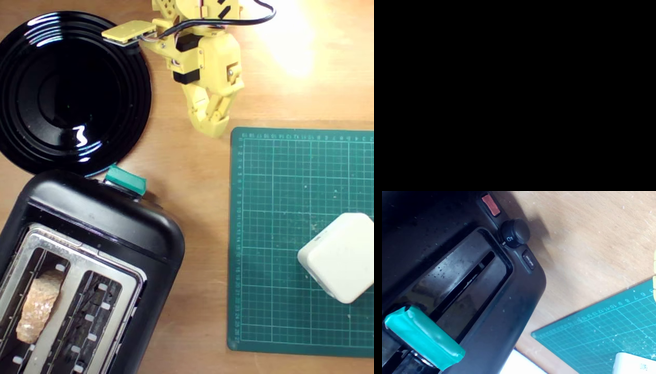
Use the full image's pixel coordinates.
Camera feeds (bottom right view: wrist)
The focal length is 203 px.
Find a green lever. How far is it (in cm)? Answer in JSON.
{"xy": [423, 337], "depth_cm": 15.8}
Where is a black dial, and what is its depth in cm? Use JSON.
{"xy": [515, 232], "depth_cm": 25.8}
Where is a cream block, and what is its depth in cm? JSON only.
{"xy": [645, 365], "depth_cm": 40.3}
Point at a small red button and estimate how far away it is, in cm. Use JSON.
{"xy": [490, 204], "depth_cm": 26.1}
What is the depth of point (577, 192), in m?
0.264
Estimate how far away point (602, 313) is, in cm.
38.3
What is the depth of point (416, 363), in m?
0.171
